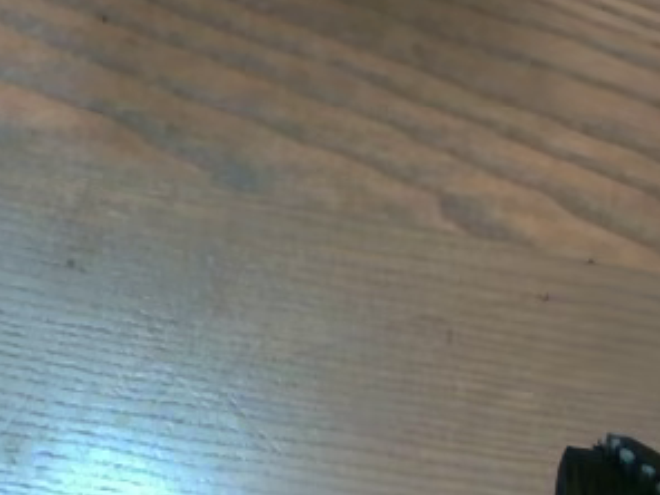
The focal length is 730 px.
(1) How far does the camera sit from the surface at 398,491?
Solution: Roughly 10.6 inches from the viewpoint.
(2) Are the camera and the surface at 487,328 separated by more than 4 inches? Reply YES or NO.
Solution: YES
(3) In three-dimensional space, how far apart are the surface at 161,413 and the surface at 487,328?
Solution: Approximately 4.7 inches.
